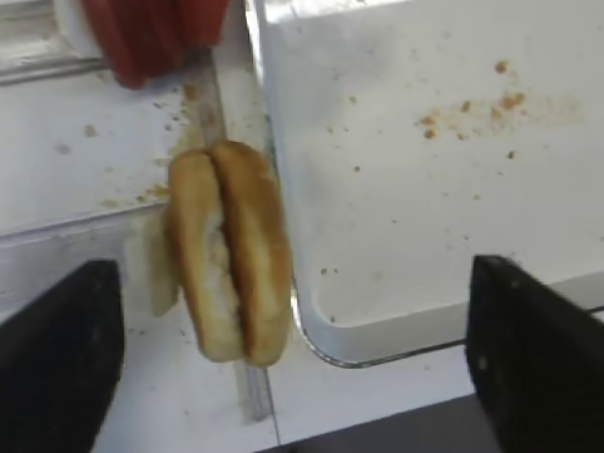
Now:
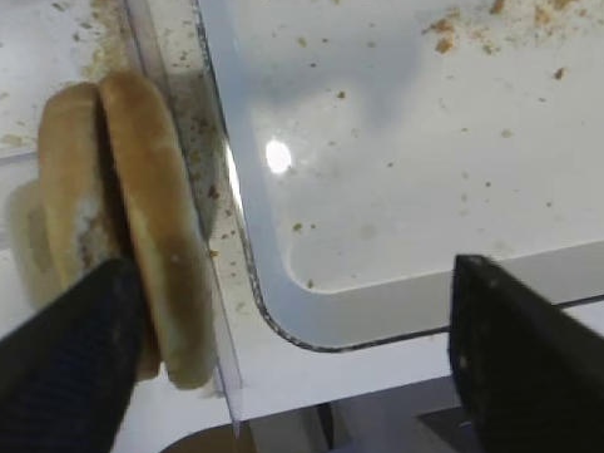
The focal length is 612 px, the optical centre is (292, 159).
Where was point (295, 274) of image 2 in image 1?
[321, 310]
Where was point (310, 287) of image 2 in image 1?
[332, 322]
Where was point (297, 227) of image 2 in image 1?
[323, 272]
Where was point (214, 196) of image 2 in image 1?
hidden
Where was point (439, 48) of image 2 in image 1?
[426, 135]
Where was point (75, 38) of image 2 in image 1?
[167, 127]
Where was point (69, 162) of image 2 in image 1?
[201, 190]
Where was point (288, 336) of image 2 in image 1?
[321, 354]
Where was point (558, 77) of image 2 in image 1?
[510, 157]
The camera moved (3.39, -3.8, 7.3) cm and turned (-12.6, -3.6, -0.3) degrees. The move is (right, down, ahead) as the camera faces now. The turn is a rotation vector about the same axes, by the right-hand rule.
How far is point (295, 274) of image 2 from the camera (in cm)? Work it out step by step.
In image 1: (321, 310)
Lens distortion: small
Without the rotation = (321, 310) rotated by (12.6, 3.6, 0.3) degrees = (358, 173)
Shift in y = 173 − 274 = -101 px
Pixels from centre = 173 − 159 = 14 px
Depth = (focal length × move down − pixels from centre × move ahead) / shift = (612 × (-3.8) − 14 × 7.3) / (-101) = (-2325.6 − 102.2) / (-101) = -2427.8 / (-101) = 24.0 cm
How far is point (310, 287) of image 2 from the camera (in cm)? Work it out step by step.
In image 1: (332, 322)
Lens distortion: small
Without the rotation = (332, 322) rotated by (12.6, 3.6, 0.3) degrees = (369, 185)
Shift in y = 185 − 287 = -102 px
Pixels from centre = 185 − 159 = 26 px
Depth = (focal length × move down − pixels from centre × move ahead) / shift = (612 × (-3.8) − 26 × 7.3) / (-102) = (-2325.6 − 189.8) / (-102) = -2515.4 / (-102) = 24.7 cm
